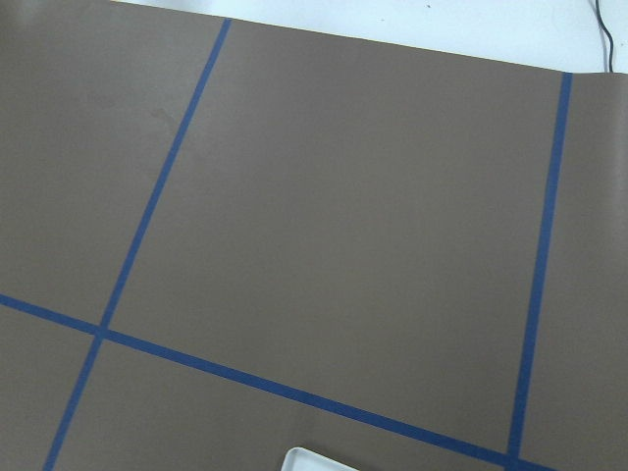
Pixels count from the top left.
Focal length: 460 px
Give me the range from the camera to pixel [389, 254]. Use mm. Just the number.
454
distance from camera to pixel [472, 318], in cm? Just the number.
42.5
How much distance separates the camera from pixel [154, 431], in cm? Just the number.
43.1
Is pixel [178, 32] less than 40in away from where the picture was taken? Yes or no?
yes
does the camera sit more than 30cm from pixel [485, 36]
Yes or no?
yes
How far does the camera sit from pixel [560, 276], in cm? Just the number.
42.7
